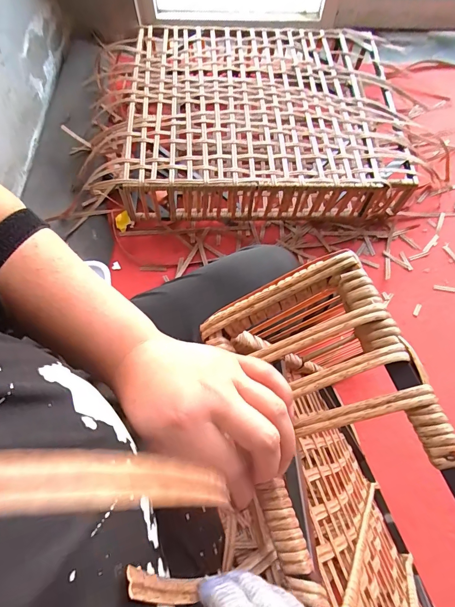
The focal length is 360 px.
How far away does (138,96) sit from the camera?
940 mm

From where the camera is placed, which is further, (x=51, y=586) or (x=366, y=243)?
(x=366, y=243)

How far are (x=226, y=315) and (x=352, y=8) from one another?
151.0 cm

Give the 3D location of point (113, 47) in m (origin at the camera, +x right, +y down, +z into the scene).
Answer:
(-0.348, -0.784, 1.092)

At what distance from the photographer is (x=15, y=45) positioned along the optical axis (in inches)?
33.20

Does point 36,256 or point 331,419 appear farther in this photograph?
point 36,256

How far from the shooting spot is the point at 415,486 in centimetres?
77.7

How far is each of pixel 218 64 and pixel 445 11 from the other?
3.170 ft

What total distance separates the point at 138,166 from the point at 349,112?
0.574 metres

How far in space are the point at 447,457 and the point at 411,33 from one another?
1655mm

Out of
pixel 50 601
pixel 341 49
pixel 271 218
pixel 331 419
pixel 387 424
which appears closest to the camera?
pixel 50 601

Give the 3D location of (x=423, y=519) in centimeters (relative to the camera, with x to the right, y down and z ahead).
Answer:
(41.5, 45.7, 75.4)

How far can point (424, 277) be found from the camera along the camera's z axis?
94.1cm

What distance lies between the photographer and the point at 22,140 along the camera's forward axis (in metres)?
0.952

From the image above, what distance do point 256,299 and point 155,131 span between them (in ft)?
2.554

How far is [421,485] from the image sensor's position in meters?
0.775

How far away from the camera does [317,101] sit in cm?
94.9

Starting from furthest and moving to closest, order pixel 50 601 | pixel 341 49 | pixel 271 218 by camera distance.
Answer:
pixel 341 49
pixel 271 218
pixel 50 601

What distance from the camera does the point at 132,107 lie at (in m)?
0.892

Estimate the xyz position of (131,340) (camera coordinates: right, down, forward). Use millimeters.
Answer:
(-68, 26, 254)

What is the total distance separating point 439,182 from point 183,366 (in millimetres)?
1113

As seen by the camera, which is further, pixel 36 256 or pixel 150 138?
pixel 150 138

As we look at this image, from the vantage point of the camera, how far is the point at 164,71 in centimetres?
98.5
